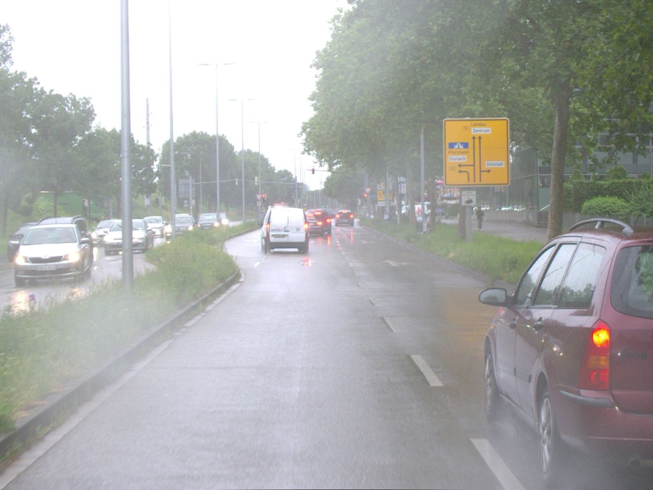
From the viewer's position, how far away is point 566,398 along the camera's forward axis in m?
6.90

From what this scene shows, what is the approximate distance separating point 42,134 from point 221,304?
54928mm

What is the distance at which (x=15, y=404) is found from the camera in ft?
29.6

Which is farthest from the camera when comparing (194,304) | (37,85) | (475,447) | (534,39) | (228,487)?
(37,85)

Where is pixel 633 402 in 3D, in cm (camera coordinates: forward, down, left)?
(656, 73, -144)

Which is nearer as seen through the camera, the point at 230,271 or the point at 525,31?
the point at 230,271

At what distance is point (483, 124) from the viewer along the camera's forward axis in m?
55.0

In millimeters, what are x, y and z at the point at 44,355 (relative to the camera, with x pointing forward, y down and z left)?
(11653, 909, 2349)

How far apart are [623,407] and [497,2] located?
28.3 m

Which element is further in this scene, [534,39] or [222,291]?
[534,39]

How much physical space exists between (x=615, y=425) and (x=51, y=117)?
71413 millimetres

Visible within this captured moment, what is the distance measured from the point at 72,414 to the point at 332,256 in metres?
45.1

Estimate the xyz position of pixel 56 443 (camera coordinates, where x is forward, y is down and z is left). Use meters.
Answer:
(9.28, 1.30, 1.79)

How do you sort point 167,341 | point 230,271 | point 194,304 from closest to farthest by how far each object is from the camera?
point 167,341, point 194,304, point 230,271

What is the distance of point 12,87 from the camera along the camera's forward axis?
62034 millimetres

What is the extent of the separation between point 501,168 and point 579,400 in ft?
159

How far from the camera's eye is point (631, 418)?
6.53 meters

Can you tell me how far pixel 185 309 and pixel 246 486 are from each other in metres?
12.2

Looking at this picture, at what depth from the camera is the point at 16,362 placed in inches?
432

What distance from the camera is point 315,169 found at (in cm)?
5533

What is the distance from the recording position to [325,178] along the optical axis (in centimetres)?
5540

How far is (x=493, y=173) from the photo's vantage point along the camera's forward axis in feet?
180

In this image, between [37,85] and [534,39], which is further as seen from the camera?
[37,85]
